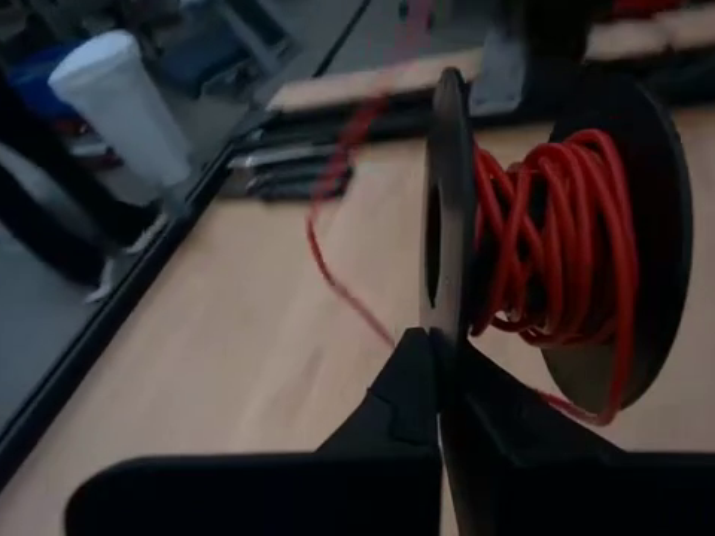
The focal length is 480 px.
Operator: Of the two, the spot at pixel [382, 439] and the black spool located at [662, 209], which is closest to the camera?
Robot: The spot at pixel [382, 439].
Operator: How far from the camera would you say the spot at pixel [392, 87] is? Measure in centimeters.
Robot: 58 centimeters.
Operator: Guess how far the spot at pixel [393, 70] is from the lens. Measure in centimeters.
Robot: 62 centimeters.
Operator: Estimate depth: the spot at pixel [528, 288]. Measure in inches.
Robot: 4 inches.
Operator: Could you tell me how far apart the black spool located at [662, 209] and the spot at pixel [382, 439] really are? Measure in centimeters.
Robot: 6 centimeters.
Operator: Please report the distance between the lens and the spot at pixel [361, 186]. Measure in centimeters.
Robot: 47 centimeters.
